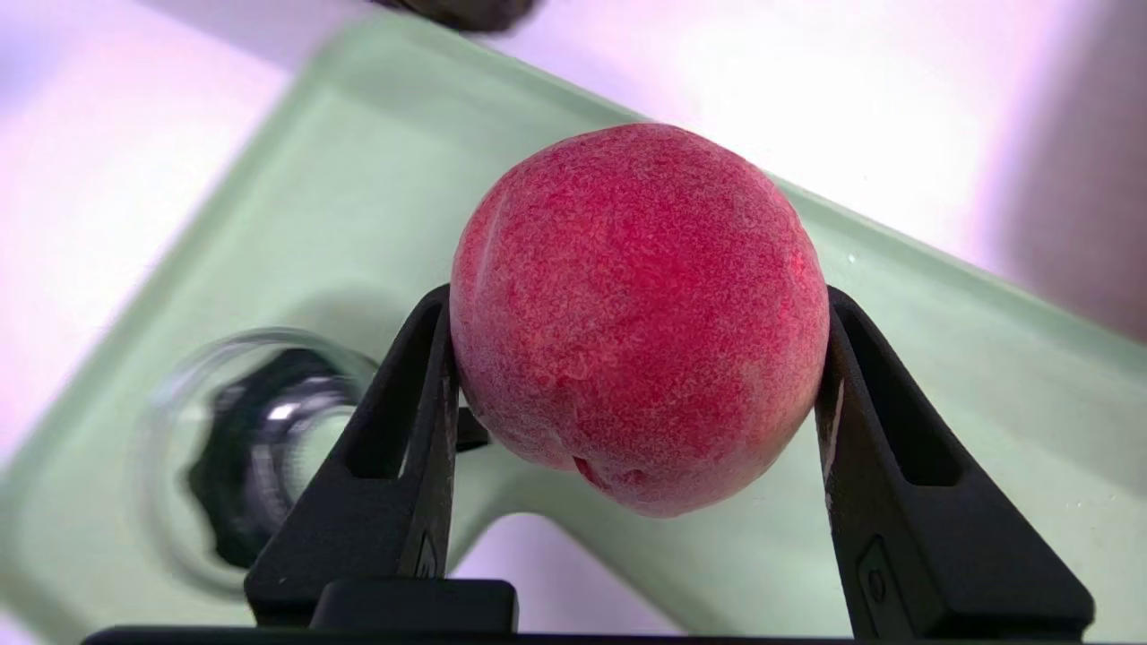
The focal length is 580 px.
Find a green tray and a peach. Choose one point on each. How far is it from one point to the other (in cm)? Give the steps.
Green tray: pixel (312, 252), depth ~ 23.6 cm
Peach: pixel (639, 296), depth ~ 8.7 cm
Offset across the image ~ 12.0 cm
Depth offset = 23.6 - 8.7 = 14.9 cm
Straight-line distance = sqrt(offset across the image**2 + depth offset**2) = sqrt(12.0**2 + 14.9**2) = 19.1 cm
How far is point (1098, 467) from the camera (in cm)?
18.5
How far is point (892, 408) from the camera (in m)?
0.096
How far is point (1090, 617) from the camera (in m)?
0.064
